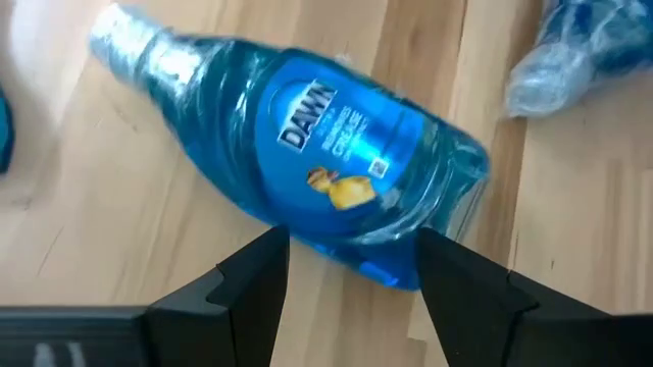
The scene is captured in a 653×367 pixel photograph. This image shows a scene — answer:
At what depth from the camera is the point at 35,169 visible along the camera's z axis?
146mm

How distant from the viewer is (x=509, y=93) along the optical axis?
16.1 centimetres

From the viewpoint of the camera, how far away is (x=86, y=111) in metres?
0.153

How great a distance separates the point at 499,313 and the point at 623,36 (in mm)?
161

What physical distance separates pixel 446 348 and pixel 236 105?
10.3 cm

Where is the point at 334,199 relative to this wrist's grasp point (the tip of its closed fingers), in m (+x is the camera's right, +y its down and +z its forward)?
(-0.008, -0.015, 0.009)

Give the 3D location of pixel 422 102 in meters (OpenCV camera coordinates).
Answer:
(0.049, -0.044, 0.172)

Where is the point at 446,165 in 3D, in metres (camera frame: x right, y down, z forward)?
(0.044, -0.008, 0.124)

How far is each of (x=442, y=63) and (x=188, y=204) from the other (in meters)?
0.148

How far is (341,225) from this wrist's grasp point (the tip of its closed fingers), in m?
0.012

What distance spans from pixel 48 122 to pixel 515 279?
19.3cm

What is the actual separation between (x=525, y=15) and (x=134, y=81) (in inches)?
8.14

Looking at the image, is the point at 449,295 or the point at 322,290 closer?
the point at 449,295

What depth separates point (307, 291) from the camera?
15.1cm

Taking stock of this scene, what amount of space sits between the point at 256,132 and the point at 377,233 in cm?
5.7

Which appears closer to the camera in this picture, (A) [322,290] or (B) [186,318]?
(B) [186,318]

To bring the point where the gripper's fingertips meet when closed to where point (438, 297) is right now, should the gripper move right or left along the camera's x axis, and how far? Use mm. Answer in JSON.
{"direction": "right", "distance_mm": 20}

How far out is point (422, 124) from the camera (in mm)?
128

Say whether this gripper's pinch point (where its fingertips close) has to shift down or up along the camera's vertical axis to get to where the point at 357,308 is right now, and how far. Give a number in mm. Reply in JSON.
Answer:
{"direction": "down", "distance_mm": 37}

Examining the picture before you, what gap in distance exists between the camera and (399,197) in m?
0.118

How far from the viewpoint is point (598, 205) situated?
0.567ft

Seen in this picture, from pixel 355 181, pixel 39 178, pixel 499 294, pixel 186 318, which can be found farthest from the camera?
pixel 39 178

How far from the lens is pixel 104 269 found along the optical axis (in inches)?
5.63

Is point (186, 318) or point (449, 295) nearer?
point (186, 318)

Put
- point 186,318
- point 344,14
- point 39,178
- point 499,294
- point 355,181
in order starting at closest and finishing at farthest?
point 186,318 < point 499,294 < point 355,181 < point 39,178 < point 344,14

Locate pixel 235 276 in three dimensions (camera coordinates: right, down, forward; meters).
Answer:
(-0.020, 0.019, 0.069)

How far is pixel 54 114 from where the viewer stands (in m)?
0.151
